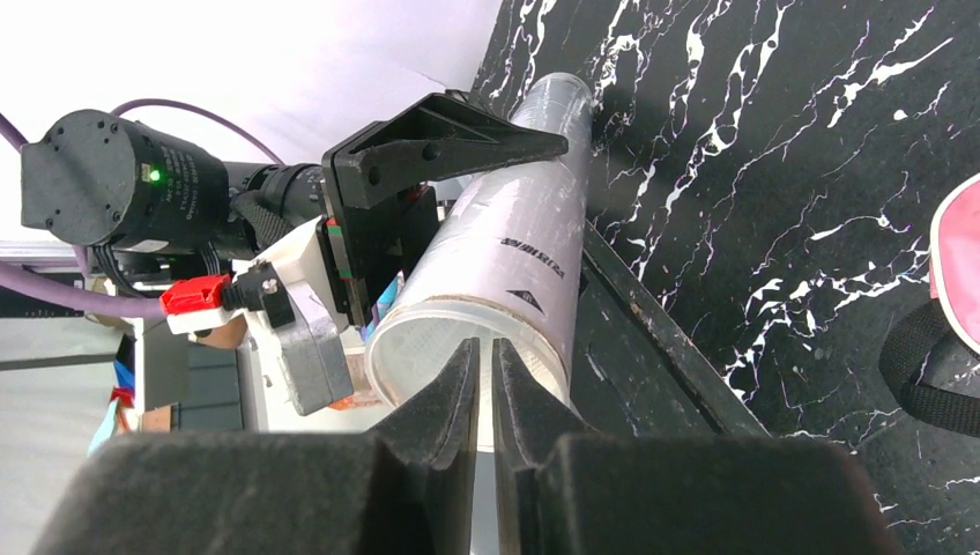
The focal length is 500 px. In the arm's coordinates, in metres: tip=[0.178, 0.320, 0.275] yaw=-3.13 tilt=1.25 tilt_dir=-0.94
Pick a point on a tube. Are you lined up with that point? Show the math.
Tube: at (491, 286)
Spot straight below the gripper: (889, 325)
Offset right in the picture ≈ -0.004 m
Offset up in the picture ≈ 0.019 m
Picture right, in the arm's axes = (cos(yaw), sin(yaw)) = (cos(-3.13), sin(-3.13)) = (-1.000, -0.012)
Picture up, in the arm's axes = (-sin(yaw), cos(yaw)) = (0.012, -1.000)
Move = offset right × picture right + offset up × picture up = -0.004 × (-1.000, -0.012) + 0.019 × (0.012, -1.000) = (0.004, -0.019) m
New position = tip + move = (0.178, 0.320) + (0.004, -0.019) = (0.182, 0.301) m
Length of the move = √(0.004² + (-0.019)²) = 0.019 m
Lined up (within 0.02 m)? 0.019 < 0.02, so yes
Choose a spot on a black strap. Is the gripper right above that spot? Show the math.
Black strap: at (948, 409)
Spot straight below the gripper: (889, 325)
Offset right in the picture ≈ 0.026 m
Offset up in the picture ≈ -0.042 m
Picture right, in the arm's axes = (cos(yaw), sin(yaw)) = (cos(-3.13), sin(-3.13)) = (-1.000, -0.012)
Picture up, in the arm's axes = (-sin(yaw), cos(yaw)) = (0.012, -1.000)
Move = offset right × picture right + offset up × picture up = 0.026 × (-1.000, -0.012) + (-0.042) × (0.012, -1.000) = (-0.027, 0.042) m
New position = tip + move = (0.178, 0.320) + (-0.027, 0.042) = (0.151, 0.362) m
Length of the move = √((-0.027)² + 0.042²) = 0.050 m
Lined up (within 0.02 m)? 0.050 ≥ 0.02, so no
